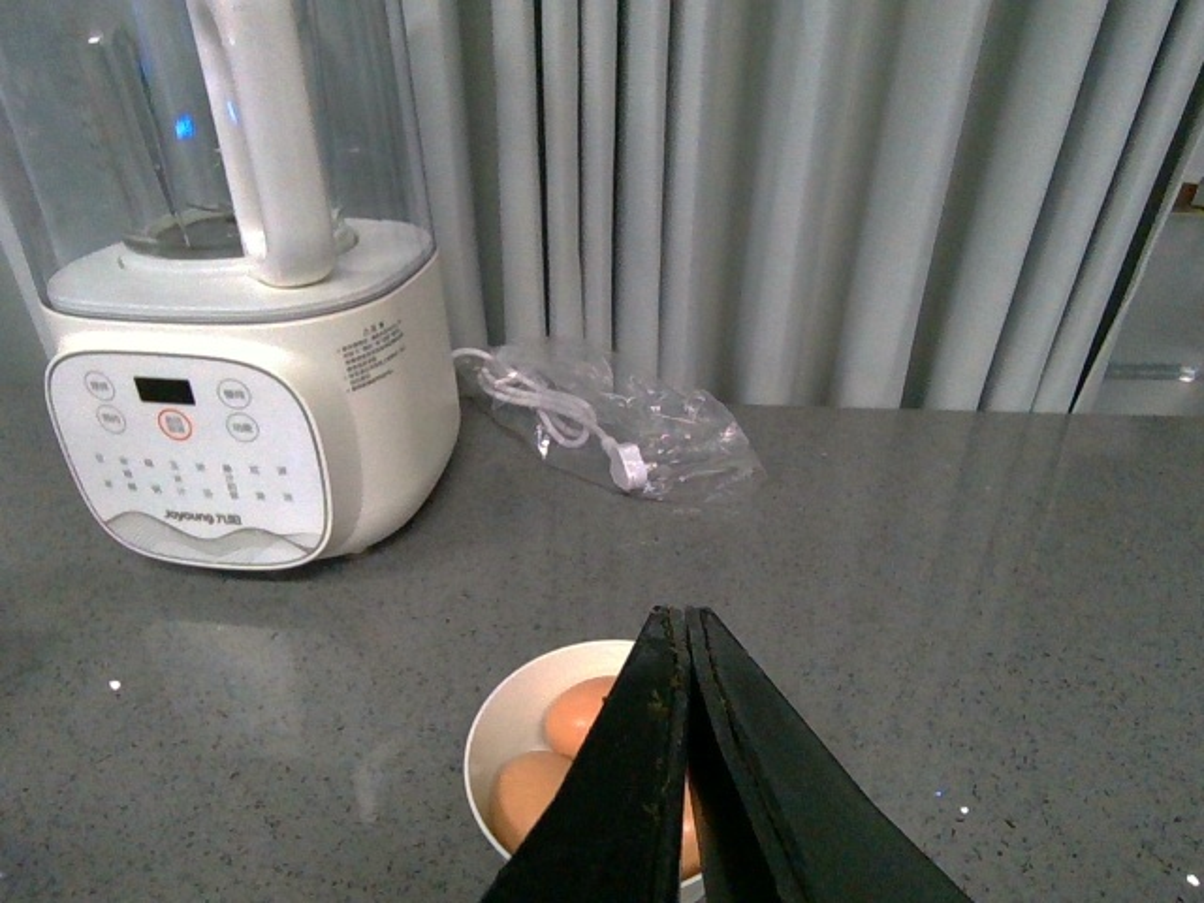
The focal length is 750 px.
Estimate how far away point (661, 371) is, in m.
0.670
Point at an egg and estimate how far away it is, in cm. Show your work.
Location: (529, 779)
Endpoints: (494, 832), (548, 751)
Size in the image = √((548 − 494)² + (832 − 751)²) = 97 px
True size ≈ 3.6 cm
Distance from the camera = focal length × true size / size in the image = 750 × 3.6 / 97 = 27.8 cm
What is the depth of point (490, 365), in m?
0.641
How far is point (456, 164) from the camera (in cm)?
56.7
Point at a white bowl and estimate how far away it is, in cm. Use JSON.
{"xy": [508, 725], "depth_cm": 31.6}
